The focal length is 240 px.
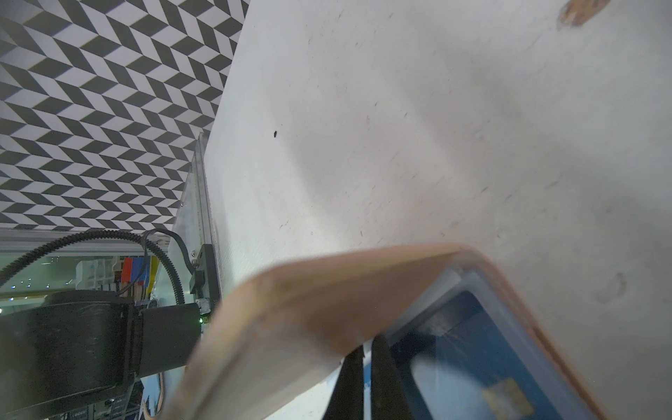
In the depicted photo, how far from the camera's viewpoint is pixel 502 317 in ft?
0.255

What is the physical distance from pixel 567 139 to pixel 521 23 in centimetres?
4.5

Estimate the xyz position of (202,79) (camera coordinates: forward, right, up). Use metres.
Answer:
(0.382, -0.234, 0.207)

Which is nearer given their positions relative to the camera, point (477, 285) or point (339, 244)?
point (477, 285)

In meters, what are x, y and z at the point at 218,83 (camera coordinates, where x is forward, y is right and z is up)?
(0.392, -0.213, 0.207)

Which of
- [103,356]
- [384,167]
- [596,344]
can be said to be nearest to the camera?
[596,344]

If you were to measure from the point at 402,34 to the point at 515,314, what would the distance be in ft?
0.429

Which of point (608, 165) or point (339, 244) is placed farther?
point (339, 244)

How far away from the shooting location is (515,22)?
87 millimetres

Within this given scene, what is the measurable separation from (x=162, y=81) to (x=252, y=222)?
0.320 meters

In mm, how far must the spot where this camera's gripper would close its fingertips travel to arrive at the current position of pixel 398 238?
49

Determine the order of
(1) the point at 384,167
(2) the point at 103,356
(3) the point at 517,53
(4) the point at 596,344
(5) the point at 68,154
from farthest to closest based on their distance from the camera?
(5) the point at 68,154
(2) the point at 103,356
(1) the point at 384,167
(3) the point at 517,53
(4) the point at 596,344

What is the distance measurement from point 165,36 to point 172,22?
0.022 m

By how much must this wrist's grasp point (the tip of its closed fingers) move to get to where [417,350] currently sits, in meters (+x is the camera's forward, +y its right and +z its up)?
(-0.001, 0.028, 0.000)

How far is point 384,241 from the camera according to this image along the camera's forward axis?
0.115m

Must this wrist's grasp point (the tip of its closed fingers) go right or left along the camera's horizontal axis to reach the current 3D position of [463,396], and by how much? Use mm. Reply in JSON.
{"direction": "right", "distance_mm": 41}

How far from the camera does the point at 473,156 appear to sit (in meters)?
0.090

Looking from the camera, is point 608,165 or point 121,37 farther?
point 121,37

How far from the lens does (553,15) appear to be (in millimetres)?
78

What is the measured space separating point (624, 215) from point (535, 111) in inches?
1.49

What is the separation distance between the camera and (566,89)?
7.4 cm

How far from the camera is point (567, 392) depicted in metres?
0.066

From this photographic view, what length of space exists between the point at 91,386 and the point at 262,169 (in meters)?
0.214

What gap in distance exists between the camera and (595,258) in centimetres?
6.5

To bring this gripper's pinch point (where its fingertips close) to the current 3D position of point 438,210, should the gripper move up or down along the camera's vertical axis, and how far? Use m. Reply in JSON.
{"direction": "up", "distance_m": 0.053}

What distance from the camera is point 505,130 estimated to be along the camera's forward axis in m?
0.084

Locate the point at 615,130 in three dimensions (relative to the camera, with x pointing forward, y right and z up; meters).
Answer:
(0.066, 0.076, 0.023)
